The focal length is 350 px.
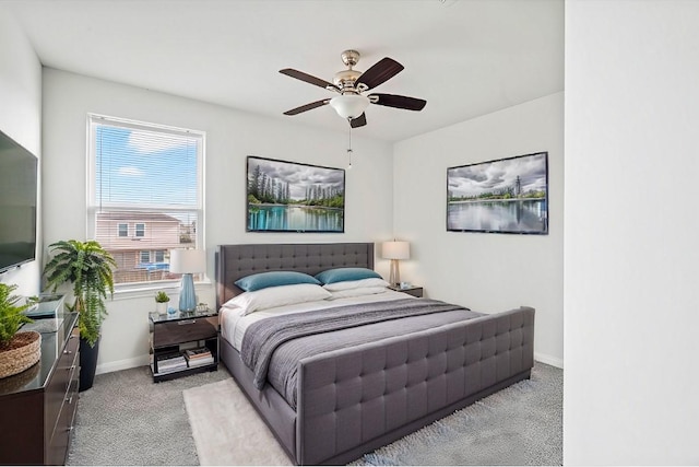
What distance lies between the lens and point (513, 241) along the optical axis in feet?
12.2

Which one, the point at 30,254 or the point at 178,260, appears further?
the point at 178,260

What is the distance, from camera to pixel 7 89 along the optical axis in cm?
203

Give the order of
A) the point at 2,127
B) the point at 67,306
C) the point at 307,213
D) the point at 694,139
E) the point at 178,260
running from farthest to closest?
1. the point at 307,213
2. the point at 178,260
3. the point at 67,306
4. the point at 2,127
5. the point at 694,139

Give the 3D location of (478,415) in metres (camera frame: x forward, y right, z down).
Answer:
(2.49, 0.93, 1.30)

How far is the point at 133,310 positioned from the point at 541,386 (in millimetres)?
3736

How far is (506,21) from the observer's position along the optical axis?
2.19 m

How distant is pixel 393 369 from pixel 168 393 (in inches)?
76.2

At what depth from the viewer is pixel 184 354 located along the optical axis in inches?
129

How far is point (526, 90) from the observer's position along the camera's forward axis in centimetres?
324

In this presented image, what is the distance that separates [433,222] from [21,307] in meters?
4.05

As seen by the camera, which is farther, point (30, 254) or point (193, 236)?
point (193, 236)

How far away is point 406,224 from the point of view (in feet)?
16.4

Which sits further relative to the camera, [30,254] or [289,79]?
[289,79]

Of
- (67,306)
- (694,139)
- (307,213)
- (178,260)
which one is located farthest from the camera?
(307,213)

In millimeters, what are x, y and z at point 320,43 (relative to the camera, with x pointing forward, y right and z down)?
(2455, -205, -1346)

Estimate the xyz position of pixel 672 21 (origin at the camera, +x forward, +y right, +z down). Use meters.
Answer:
(0.50, 0.47, -0.31)

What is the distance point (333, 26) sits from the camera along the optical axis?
7.41 ft

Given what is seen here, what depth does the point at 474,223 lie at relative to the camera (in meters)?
4.08

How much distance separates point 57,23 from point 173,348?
8.91 feet

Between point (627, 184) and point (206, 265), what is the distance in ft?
12.2

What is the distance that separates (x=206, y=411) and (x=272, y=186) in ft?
7.98

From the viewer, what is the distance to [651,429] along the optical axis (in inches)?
20.5
